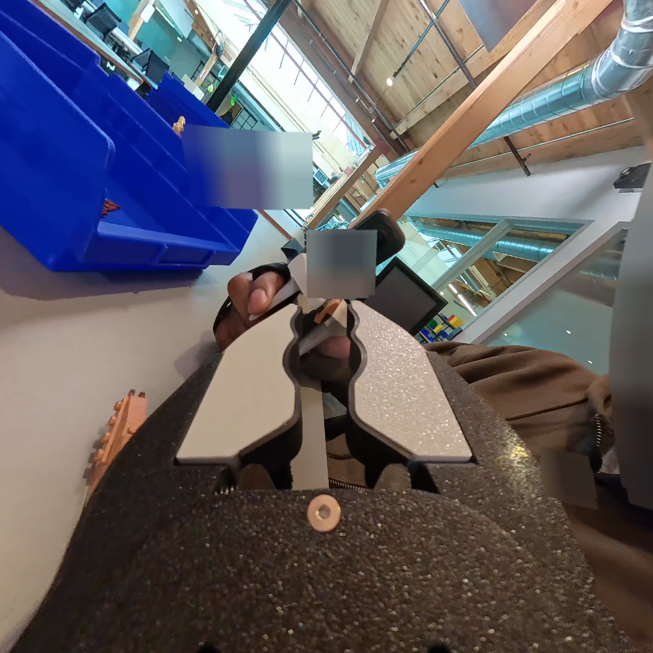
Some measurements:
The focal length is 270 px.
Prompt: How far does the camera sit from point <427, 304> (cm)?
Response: Maybe 96 centimetres.

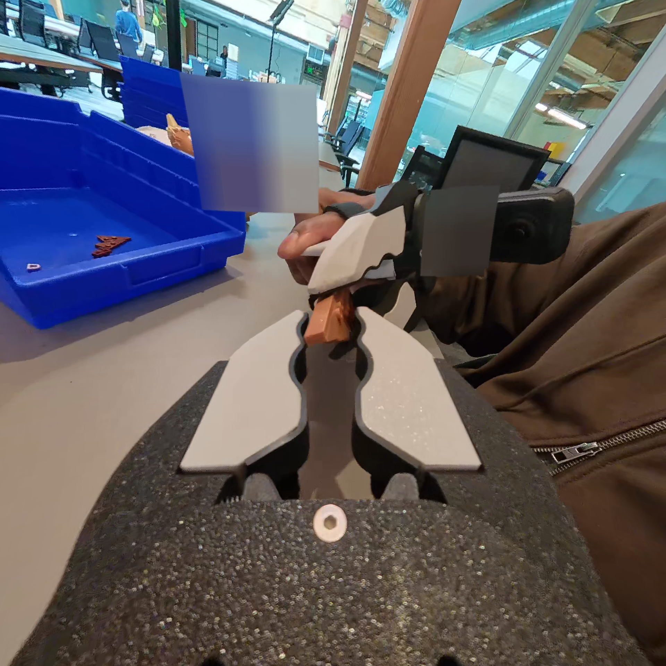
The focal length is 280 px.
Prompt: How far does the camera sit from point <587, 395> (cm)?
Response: Maybe 25 centimetres.

